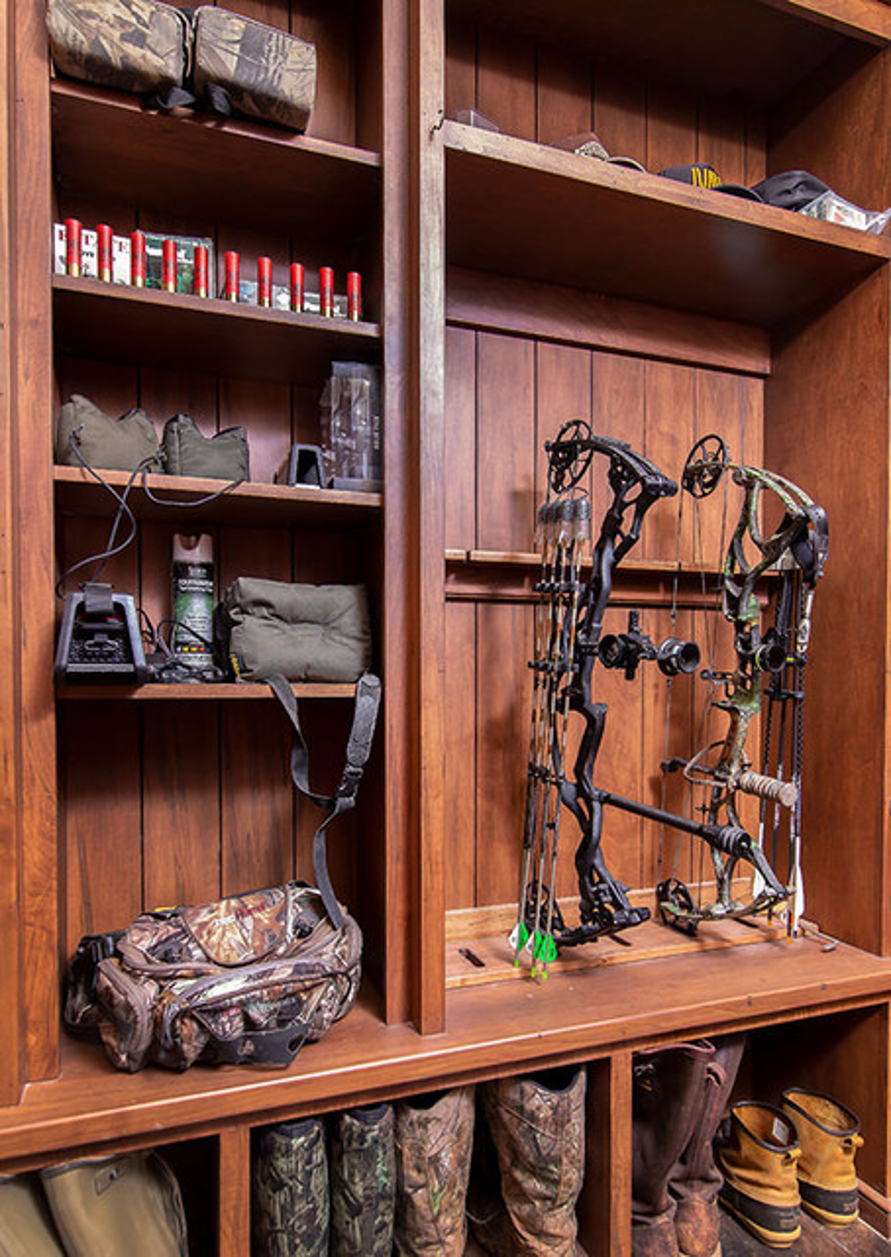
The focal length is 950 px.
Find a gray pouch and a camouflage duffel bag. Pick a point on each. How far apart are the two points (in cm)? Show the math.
Gray pouch: pixel (295, 631), depth ≈ 140.3 cm
Camouflage duffel bag: pixel (218, 981), depth ≈ 126.8 cm
Offset across the image ≈ 47.2 cm
Depth offset = 140.3 - 126.8 = 13.5 cm
Straight-line distance = √(offset across the image² + depth offset²) = √(47.2² + 13.5²) = 49.1 cm
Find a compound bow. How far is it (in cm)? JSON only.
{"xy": [746, 686], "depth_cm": 171.7}
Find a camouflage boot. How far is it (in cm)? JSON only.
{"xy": [434, 1173], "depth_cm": 133.6}
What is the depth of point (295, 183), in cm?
144.7
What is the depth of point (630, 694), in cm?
188.9
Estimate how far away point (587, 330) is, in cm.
183.3
